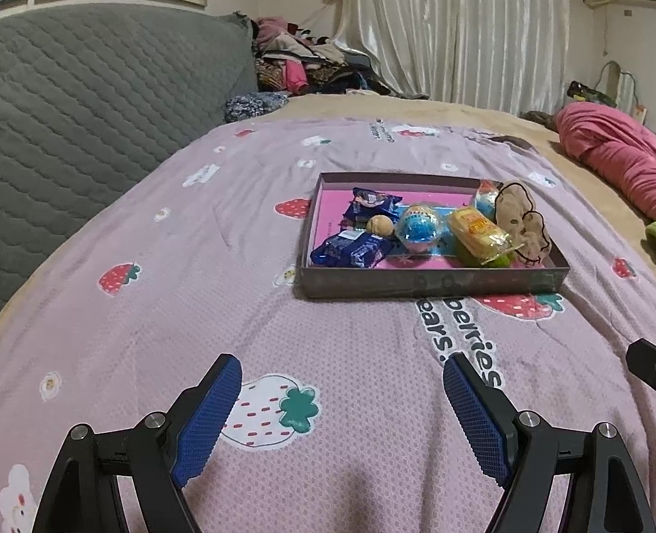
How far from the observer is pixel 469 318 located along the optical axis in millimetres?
260

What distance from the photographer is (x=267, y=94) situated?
1275 millimetres

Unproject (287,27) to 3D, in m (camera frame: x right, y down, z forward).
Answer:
(-0.301, -1.611, 1.533)

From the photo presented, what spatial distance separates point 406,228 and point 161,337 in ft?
0.871

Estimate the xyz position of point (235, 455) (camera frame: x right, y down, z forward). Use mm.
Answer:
(-63, 123, 162)

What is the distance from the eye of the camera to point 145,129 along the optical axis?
2.131 feet

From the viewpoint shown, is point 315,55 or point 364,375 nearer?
point 364,375

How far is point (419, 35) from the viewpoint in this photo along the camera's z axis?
1879mm

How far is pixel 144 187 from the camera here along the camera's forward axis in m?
0.508

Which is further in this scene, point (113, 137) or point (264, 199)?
point (113, 137)

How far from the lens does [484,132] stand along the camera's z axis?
0.752 metres

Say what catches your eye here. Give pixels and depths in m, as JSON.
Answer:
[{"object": "strawberry blanket", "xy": [205, 294], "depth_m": 0.285}]

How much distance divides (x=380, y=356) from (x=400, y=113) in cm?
106.3

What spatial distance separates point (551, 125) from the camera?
3.843 ft

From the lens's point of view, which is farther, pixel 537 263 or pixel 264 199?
pixel 264 199

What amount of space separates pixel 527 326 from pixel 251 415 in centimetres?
25.9

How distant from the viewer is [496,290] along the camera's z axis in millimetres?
280

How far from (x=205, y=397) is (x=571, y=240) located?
1.593ft
